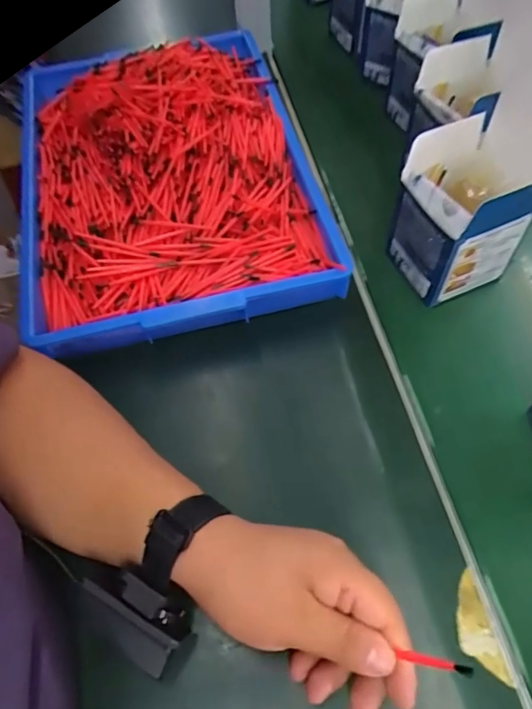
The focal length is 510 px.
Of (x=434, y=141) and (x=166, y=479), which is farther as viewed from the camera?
(x=434, y=141)

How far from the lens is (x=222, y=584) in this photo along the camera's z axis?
290mm

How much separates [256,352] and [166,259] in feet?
0.41

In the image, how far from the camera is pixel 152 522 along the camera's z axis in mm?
296

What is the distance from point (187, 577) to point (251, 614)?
0.139ft

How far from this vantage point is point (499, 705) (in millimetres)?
317

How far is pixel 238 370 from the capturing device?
1.669 ft

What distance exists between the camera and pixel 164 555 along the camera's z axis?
11.67 inches

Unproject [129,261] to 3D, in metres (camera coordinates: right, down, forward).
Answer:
(-0.127, -0.087, 0.475)

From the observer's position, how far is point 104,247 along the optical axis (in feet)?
1.55

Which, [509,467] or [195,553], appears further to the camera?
[509,467]

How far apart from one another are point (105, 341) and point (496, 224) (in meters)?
0.34

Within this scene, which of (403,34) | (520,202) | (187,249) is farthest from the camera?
(403,34)

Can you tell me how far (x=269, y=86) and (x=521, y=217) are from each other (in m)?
0.29

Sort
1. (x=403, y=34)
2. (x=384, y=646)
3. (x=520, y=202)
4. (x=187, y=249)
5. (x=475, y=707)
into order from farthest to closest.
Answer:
(x=403, y=34) → (x=187, y=249) → (x=520, y=202) → (x=475, y=707) → (x=384, y=646)

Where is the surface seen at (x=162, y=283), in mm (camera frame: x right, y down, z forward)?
(-95, -65, 470)

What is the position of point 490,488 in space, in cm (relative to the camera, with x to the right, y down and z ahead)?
(22.2, 13.2, 50.5)

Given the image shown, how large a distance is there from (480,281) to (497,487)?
201 millimetres

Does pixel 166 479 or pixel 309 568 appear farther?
pixel 166 479

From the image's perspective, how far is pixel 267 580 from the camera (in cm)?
28.4

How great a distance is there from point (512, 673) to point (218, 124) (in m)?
0.52

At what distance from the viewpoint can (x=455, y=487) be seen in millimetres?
535

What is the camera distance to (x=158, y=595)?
29.4 centimetres
